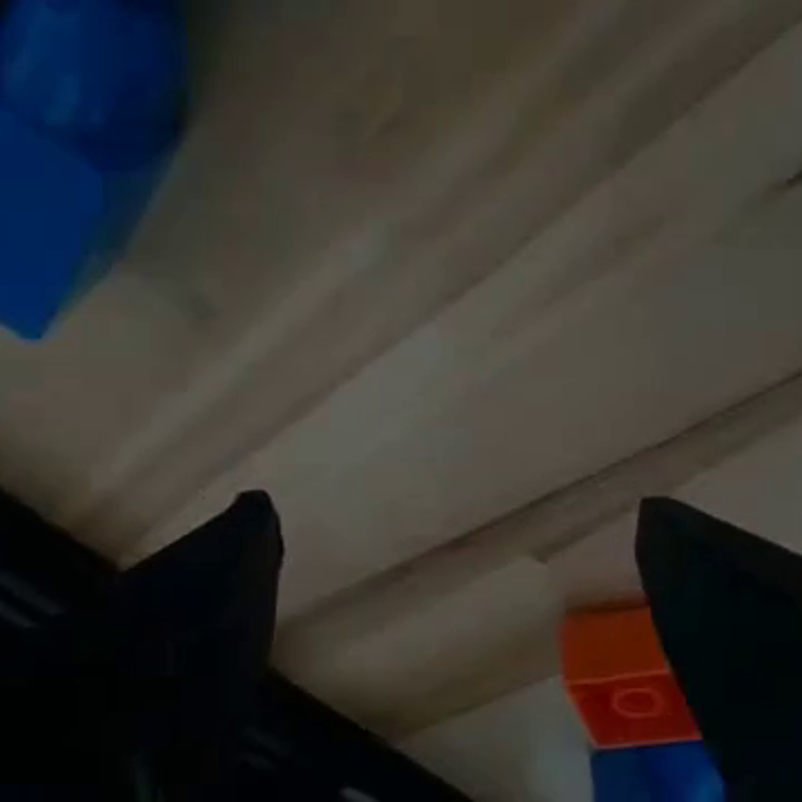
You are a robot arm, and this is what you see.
Input: If I tell someone to run a cable straight from the camera to one object, which needs more cable, the blue block @ (12,168) or the orange block @ (633,685)?
A. the blue block
B. the orange block
Output: B
Input: Would the blue block @ (12,168) be on the right or left hand side of a person looking over the camera's shoulder?
A. left
B. right
Output: A
Input: Of the orange block @ (633,685) and the blue block @ (12,168), is the orange block @ (633,685) the one that isn't nearer the camera?
A. yes
B. no
Output: A
